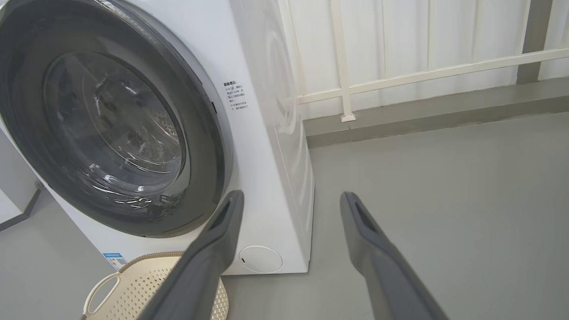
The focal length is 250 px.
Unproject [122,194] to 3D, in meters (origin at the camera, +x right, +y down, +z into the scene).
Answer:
(-0.347, 0.075, 0.514)

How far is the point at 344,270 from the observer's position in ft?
1.883

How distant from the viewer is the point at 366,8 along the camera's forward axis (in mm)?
993

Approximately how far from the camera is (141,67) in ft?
1.188

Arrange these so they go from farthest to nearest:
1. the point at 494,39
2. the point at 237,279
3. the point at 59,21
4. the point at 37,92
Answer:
the point at 494,39, the point at 237,279, the point at 37,92, the point at 59,21

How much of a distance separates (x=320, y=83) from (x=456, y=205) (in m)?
0.746

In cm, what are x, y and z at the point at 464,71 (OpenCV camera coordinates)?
(78.4, -38.4, 103.2)

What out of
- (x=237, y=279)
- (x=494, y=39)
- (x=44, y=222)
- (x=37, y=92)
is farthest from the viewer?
(x=44, y=222)

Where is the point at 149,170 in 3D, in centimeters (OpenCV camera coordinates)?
(-29.1, 2.3, 51.9)

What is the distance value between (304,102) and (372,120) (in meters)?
0.326

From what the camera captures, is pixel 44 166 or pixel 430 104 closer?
pixel 44 166

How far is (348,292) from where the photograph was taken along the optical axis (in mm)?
523

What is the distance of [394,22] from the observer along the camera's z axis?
3.299 feet

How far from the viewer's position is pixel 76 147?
503mm

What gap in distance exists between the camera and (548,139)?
0.812m

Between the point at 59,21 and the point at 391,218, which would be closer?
the point at 59,21

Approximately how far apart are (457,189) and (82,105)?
98.3 centimetres

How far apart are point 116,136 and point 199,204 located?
0.244 metres

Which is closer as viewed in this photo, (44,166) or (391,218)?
(44,166)

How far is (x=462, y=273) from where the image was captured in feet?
1.615

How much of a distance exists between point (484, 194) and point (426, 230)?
22.3cm

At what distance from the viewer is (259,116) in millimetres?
397

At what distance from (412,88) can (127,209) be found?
4.065 ft
